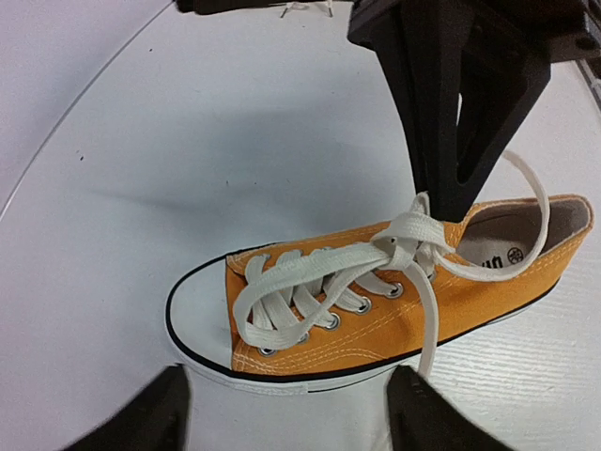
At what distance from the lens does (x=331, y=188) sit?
237 millimetres

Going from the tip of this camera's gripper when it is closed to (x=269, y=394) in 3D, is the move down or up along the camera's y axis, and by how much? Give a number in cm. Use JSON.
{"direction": "down", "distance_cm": 5.3}

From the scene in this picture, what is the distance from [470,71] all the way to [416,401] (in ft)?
0.39

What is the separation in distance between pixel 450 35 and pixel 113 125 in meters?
0.37

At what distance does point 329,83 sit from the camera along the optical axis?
298mm

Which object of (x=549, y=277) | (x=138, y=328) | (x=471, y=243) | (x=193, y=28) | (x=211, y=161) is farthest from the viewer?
(x=193, y=28)

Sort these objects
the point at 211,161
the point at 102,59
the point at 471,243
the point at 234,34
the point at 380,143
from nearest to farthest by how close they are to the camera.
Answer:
the point at 471,243
the point at 380,143
the point at 211,161
the point at 234,34
the point at 102,59

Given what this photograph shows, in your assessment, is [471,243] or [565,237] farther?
[471,243]

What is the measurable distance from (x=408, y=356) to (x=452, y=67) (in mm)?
135

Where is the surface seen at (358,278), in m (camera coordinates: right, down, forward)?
(0.030, 0.026, 0.140)

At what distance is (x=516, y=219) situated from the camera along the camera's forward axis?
15.7cm

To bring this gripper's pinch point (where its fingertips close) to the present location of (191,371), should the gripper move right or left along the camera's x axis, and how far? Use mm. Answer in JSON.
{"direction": "left", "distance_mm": 67}

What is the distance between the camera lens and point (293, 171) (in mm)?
250

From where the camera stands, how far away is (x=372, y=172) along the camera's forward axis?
237 millimetres

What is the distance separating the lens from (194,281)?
0.17 m

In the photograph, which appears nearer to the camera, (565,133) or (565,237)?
(565,237)

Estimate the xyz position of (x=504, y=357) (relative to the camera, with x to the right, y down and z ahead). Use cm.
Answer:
(13.2, 8.6, 15.6)

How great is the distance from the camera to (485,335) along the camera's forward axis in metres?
0.17

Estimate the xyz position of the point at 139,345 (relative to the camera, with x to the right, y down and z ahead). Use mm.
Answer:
(-110, 90, 200)

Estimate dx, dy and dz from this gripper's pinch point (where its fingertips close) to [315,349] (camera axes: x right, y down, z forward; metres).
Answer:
(0.011, 0.012, 0.055)

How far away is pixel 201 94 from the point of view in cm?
32.4

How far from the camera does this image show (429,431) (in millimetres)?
66

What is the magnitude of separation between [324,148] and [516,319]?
0.19 metres

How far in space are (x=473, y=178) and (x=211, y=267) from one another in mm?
138

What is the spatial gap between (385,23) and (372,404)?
0.19 meters

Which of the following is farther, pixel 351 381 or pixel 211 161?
pixel 211 161

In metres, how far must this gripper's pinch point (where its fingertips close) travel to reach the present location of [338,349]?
0.06
